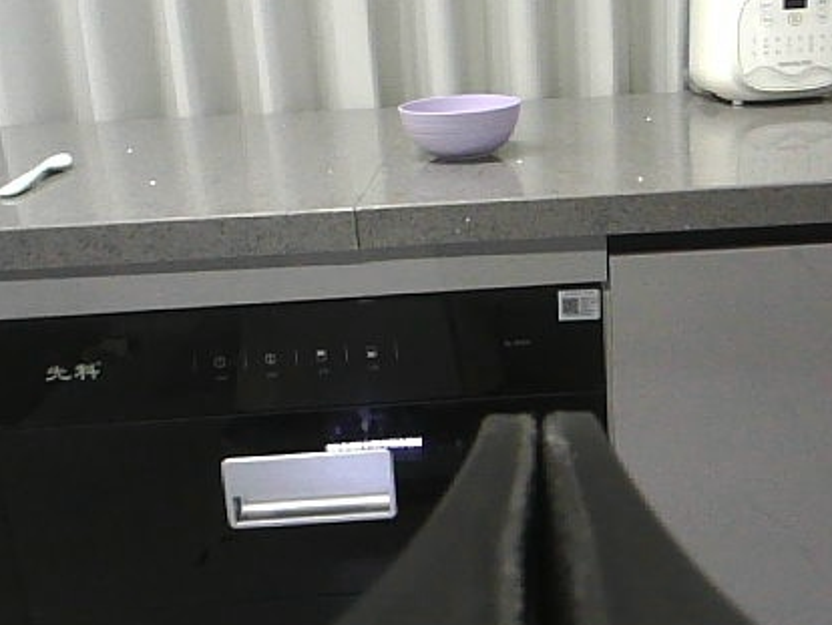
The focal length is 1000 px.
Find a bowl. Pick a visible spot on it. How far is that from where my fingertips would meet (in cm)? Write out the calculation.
Where the fingertips would meet: pixel (541, 487), depth ≈ 12.0 cm
Bowl: pixel (455, 127), depth ≈ 101.8 cm
Forward = object depth - fingertip depth = 101.8 - 12.0 = 89.8 cm
Right of the fingertips ≈ -8.7 cm
Down from the fingertips ≈ -14.4 cm
Total distance = √(forward² + right² + down²) = √(89.8² + (-8.7)² + (-14.4)²) = 91.4 cm
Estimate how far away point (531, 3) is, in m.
1.451
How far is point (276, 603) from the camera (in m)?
1.006
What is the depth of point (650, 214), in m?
0.890
